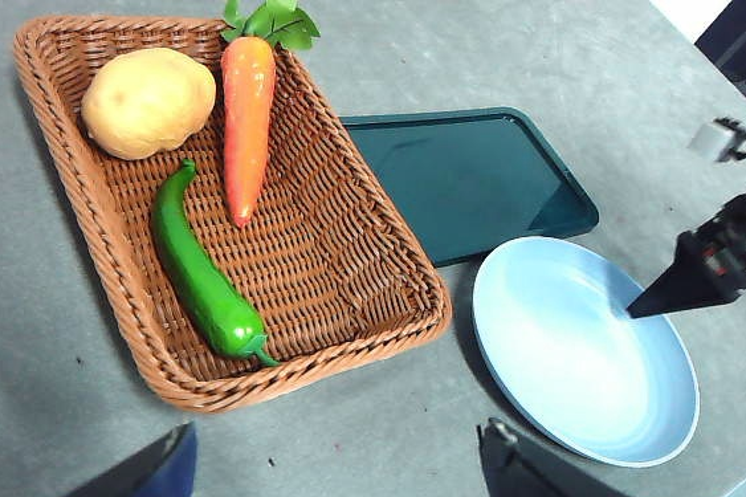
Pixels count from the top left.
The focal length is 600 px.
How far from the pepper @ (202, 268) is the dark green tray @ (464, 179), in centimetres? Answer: 29.1
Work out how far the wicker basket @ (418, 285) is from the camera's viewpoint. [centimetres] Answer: 38.8
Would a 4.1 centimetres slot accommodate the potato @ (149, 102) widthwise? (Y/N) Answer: N
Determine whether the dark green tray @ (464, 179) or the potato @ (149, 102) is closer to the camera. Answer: potato
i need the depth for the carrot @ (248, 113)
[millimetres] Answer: 421
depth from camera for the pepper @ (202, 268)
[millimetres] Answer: 356
